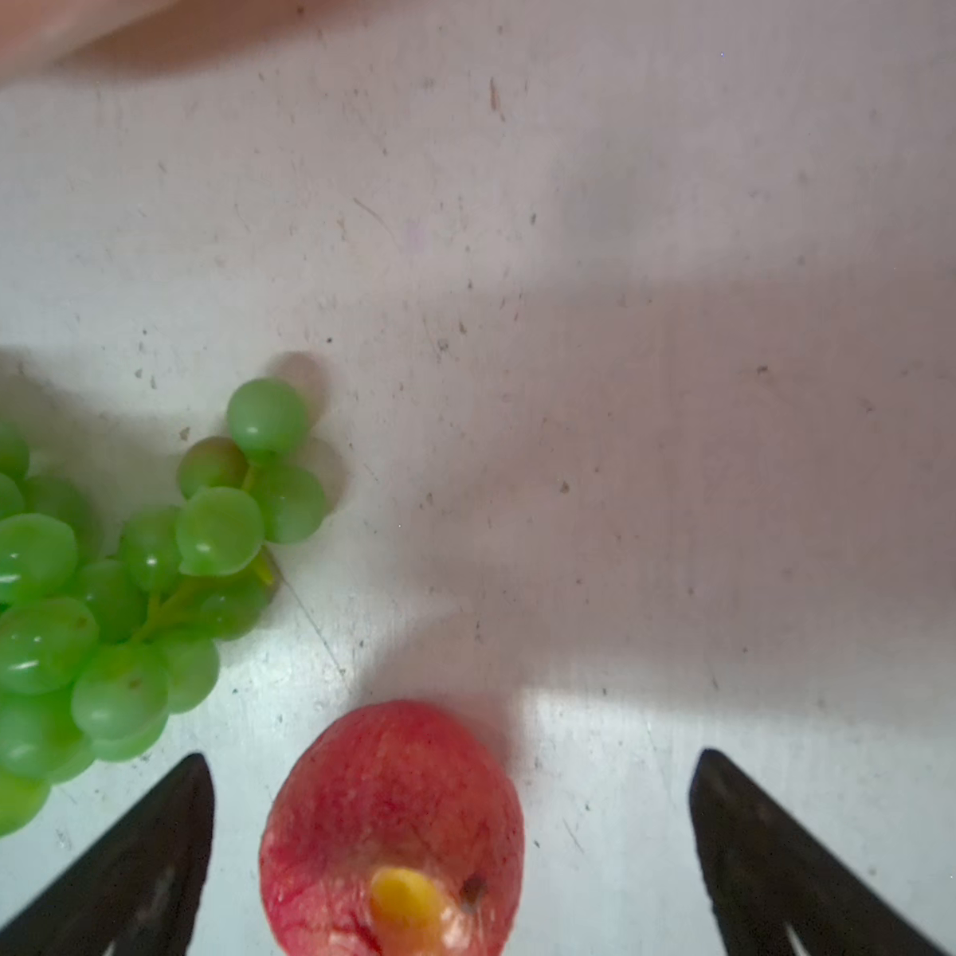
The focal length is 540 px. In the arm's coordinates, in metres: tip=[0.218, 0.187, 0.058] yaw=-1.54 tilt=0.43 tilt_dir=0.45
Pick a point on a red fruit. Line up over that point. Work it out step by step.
Red fruit: pixel (391, 841)
Going straight down, the gripper lands at: (475, 662)
Offset right in the picture ≈ -0.012 m
Offset up in the picture ≈ -0.018 m
Picture right, in the arm's axes = (cos(yaw), sin(yaw)) = (cos(-1.54), sin(-1.54)) = (0.031, -1.000)
Picture up, in the arm's axes = (-sin(yaw), cos(yaw)) = (1.000, 0.031)
Move = offset right × picture right + offset up × picture up = -0.012 × (0.031, -1.000) + (-0.018) × (1.000, 0.031) = (-0.018, 0.011) m
Goal = tip + move = (0.218, 0.187) + (-0.018, 0.011) = (0.200, 0.198) m
Length of the move = √((-0.018)² + 0.011²) = 0.021 m
Lined up already (within 0.02 m)? 0.021 ≥ 0.02, so no
